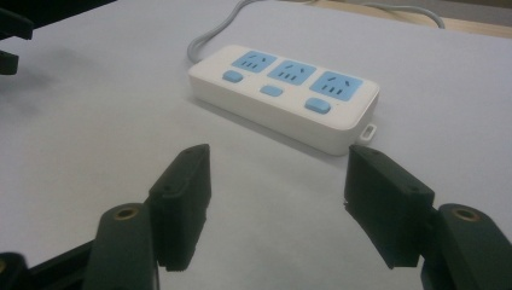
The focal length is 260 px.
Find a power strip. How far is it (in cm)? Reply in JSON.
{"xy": [284, 96], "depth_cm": 21.2}
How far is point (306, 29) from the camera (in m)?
0.37
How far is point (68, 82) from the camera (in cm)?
31.4
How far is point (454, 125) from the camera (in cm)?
21.6
